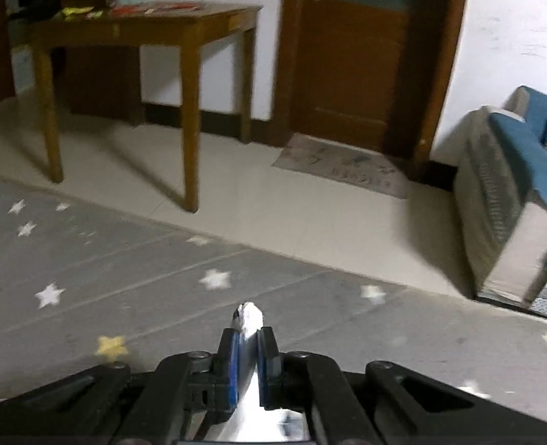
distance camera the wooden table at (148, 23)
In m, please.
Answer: About 1.085 m from the camera.
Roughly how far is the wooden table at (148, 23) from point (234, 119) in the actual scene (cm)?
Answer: They're about 98.0 cm apart.
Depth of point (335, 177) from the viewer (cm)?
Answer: Close to 184.8 cm.
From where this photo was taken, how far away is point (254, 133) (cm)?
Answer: Point (254, 133) sits about 205.5 cm away.
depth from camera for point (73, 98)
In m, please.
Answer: Depth: 2.203 m.
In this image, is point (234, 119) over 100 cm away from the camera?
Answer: Yes.
